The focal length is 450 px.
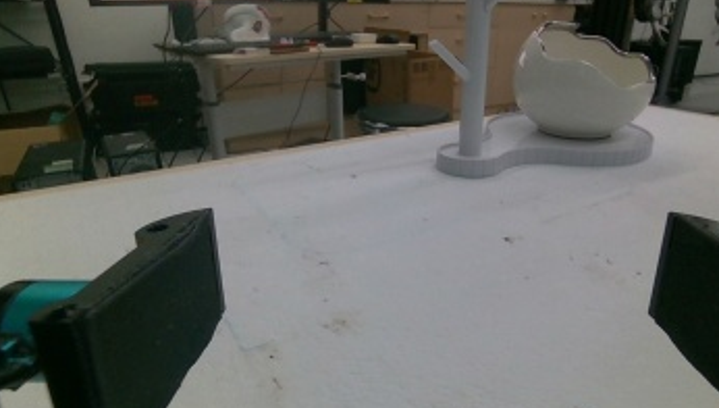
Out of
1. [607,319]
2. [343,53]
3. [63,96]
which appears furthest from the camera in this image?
[63,96]

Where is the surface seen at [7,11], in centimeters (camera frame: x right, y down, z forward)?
(-180.8, -99.1, 242.5)

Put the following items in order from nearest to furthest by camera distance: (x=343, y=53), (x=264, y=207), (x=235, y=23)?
(x=264, y=207) → (x=343, y=53) → (x=235, y=23)

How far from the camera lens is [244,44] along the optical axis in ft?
5.119

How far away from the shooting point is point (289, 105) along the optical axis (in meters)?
2.038

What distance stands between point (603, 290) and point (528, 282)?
37mm

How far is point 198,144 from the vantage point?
2.548m

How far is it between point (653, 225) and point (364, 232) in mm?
194

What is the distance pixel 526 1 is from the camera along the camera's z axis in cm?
296.7

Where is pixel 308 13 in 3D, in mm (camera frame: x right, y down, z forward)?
(-236, -898, 2136)

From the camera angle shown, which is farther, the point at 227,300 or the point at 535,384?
the point at 227,300

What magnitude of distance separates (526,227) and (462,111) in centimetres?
13.5

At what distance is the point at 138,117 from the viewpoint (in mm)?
2452

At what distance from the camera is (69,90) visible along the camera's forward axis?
2.398 meters

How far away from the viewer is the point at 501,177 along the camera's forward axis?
1.234 feet

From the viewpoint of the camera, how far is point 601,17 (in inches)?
116.80

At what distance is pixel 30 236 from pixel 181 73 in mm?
2313

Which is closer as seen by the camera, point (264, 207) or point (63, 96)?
point (264, 207)

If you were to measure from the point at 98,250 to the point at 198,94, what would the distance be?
7.681 feet

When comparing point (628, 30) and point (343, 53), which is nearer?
point (343, 53)

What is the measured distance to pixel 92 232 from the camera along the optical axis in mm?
299

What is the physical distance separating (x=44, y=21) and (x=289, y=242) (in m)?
2.929

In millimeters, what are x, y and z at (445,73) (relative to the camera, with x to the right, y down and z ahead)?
(446, -667, 2285)
